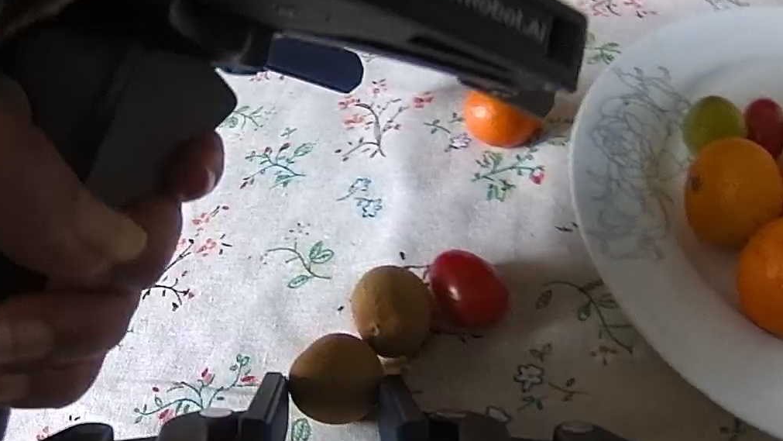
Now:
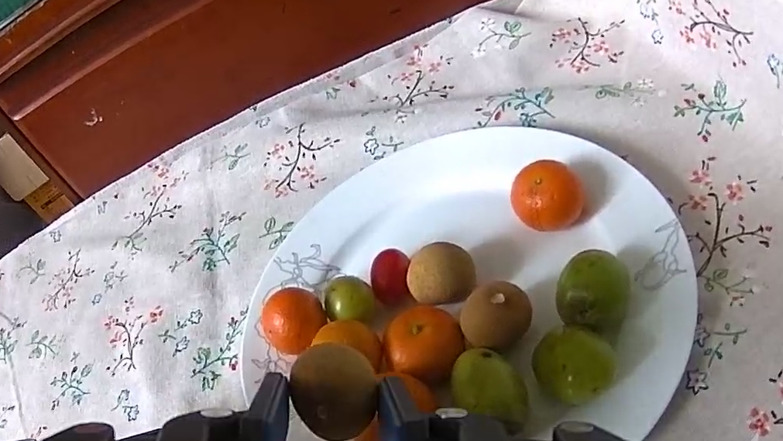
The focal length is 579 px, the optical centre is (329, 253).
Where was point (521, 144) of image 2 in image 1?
out of view
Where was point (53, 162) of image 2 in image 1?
out of view
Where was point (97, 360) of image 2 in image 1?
[324, 140]
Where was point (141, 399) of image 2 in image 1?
[390, 193]
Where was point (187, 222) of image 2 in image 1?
hidden
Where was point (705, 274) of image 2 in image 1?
out of view
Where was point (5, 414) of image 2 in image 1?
hidden
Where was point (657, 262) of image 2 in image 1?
out of view
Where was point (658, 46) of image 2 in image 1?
out of view
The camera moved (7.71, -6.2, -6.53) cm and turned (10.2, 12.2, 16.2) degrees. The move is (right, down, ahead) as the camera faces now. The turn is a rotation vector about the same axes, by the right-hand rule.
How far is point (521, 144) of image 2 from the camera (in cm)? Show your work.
In image 1: out of view, so can't triangulate
Estimated depth: about 28.0 cm
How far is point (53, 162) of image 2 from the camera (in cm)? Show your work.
In image 1: out of view, so can't triangulate
Estimated depth: about 42.2 cm
